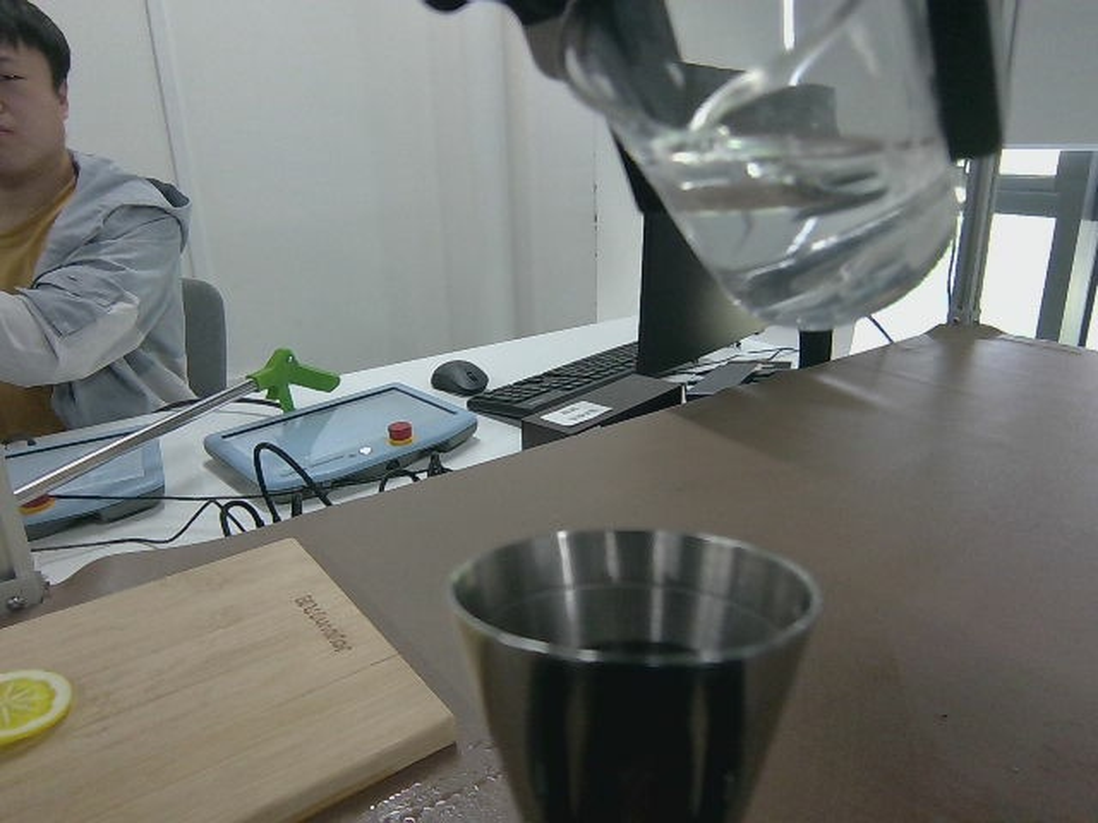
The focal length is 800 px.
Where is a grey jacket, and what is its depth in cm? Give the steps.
Pixel: (93, 333)
Edges: (19, 291), (181, 288)
Size in the image = sqrt((181 - 19)^2 + (291 - 288)^2) = 162 px
Physical size: about 23.5 cm
Distance = focal length * physical size / size in the image = 800 * 23.5 / 162 = 116.0 cm
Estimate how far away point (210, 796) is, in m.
0.357
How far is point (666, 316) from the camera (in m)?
0.893
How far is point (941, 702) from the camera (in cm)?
42.5
